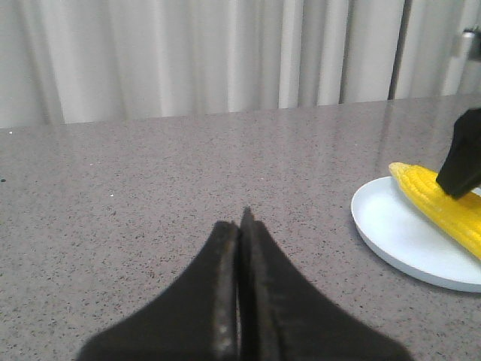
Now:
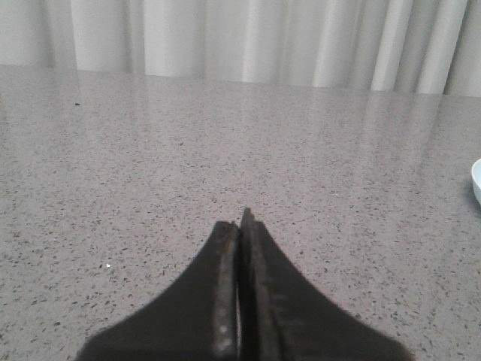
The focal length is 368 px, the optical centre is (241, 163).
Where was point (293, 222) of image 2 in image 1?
hidden
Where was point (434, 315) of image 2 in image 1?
hidden
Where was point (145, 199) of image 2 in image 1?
[91, 287]
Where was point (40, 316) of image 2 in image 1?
out of view
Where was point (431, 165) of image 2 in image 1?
[326, 194]
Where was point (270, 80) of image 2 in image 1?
[189, 110]
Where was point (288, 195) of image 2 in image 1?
hidden
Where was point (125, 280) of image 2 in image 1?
out of view
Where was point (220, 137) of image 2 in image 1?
[149, 196]
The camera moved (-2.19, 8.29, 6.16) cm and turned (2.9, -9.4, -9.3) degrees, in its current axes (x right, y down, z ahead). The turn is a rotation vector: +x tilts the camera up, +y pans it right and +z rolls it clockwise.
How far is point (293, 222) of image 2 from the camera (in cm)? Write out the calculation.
In image 1: hidden, so can't triangulate
Depth by eye ~ 27.2 cm
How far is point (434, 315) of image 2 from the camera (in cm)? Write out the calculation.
In image 1: hidden, so can't triangulate
Depth by eye ~ 20.0 cm
